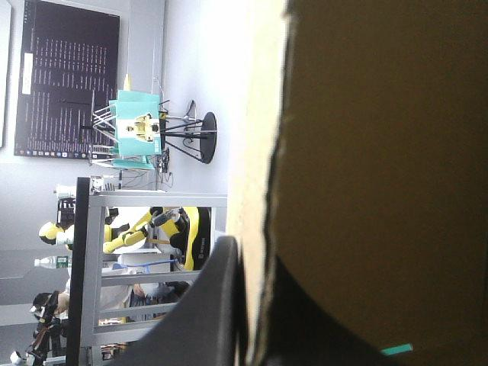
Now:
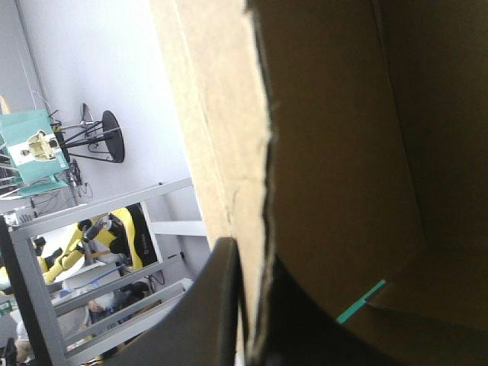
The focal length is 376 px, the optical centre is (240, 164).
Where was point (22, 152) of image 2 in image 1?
[127, 127]
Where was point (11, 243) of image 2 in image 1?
[87, 206]
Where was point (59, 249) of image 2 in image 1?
[127, 225]
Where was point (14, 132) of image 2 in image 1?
[127, 108]
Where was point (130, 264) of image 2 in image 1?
[183, 262]
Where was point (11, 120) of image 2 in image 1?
[128, 97]
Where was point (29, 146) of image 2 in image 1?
[134, 123]
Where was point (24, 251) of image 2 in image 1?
[95, 216]
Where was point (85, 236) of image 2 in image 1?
[152, 221]
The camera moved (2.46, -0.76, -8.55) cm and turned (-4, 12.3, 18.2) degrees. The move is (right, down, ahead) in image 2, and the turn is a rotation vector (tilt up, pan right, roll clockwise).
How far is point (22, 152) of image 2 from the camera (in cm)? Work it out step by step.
In image 1: (127, 127)
Lens distortion: small
With the camera's turn undone = (127, 127) rotated by (4, -12.3, -18.2) degrees = (20, 151)
Shift in x = 20 - 22 = -2 px, too small to triangulate
Depth ≈ 306.1 cm
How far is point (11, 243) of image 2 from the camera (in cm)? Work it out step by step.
In image 1: (87, 206)
Lens distortion: small
With the camera's turn undone = (87, 206) rotated by (4, -12.3, -18.2) degrees = (6, 247)
Shift in x = 6 - 11 = -5 px, too small to triangulate
Depth ≈ 149.5 cm
